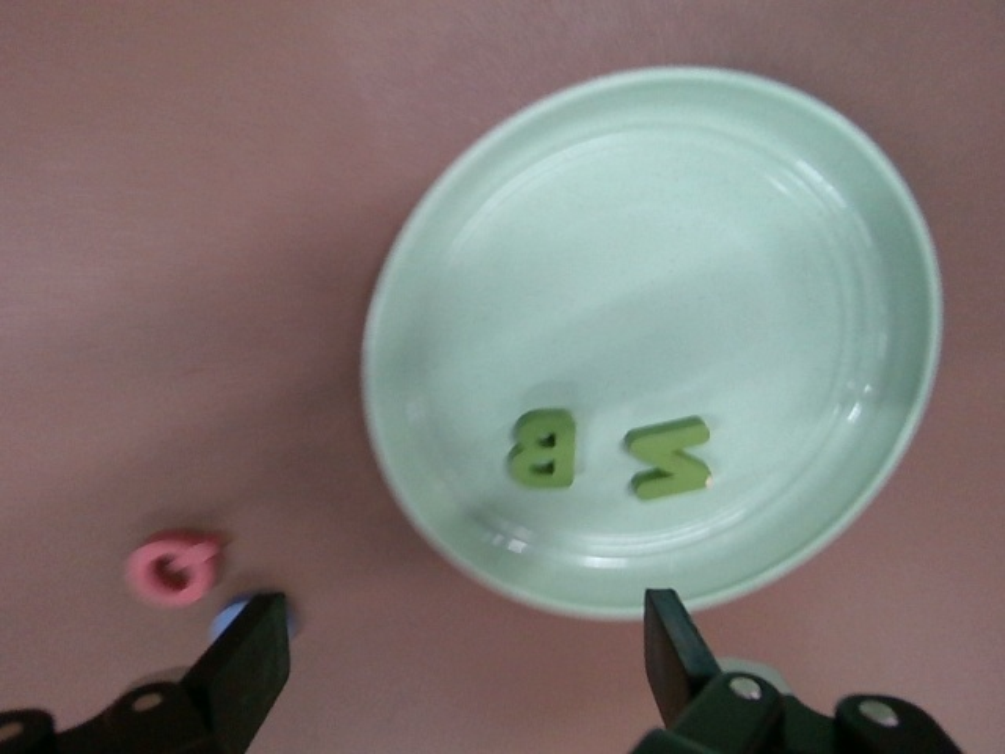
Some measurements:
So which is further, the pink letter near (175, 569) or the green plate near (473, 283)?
pink letter
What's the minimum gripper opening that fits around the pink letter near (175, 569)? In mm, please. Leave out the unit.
37
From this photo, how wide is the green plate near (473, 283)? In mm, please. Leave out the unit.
197
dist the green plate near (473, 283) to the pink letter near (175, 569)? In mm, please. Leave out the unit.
180
